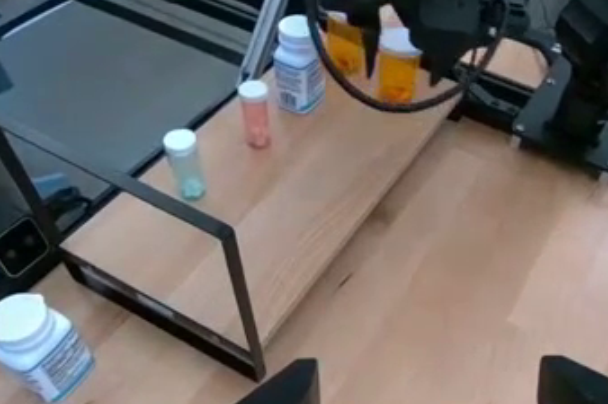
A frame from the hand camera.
Q1. From the tips of the fingers, how far is it to the white bottle seen at (36, 345)?
A1. 15.2 inches

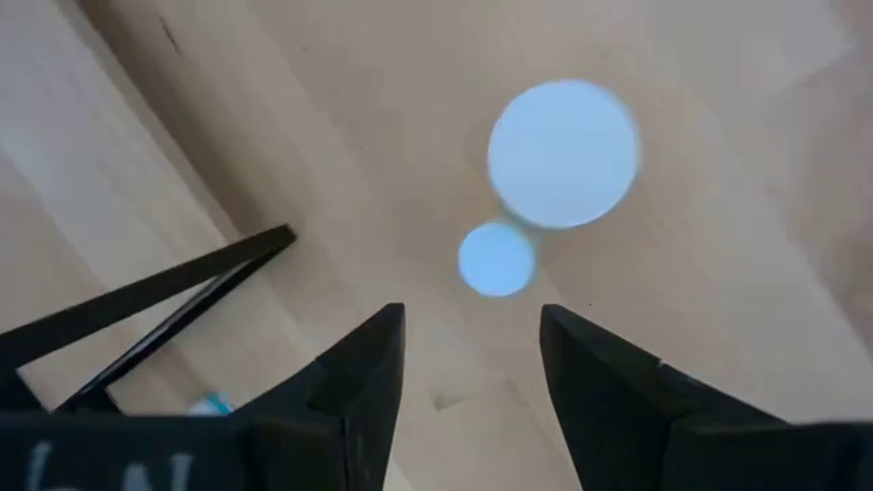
Q2. From the tips of the fingers, how far is it to the white round bottle cap seen at (565, 145)?
A2. 2.4 inches

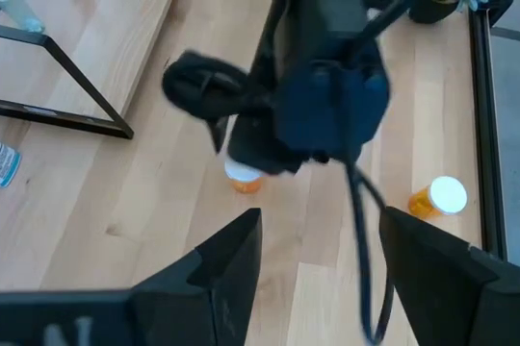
Q3. From the tips of the fingers, how far is it to the white bottle seen at (1, 155)?
A3. 17.0 inches

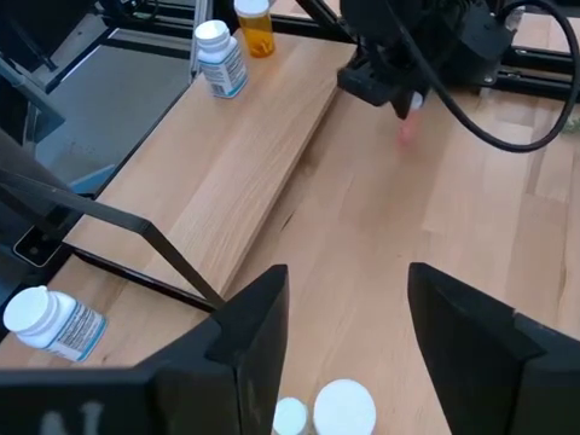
Q4. From the tips of the fingers, how far is it to the small bottle seen at (56, 325)?
A4. 13.8 inches

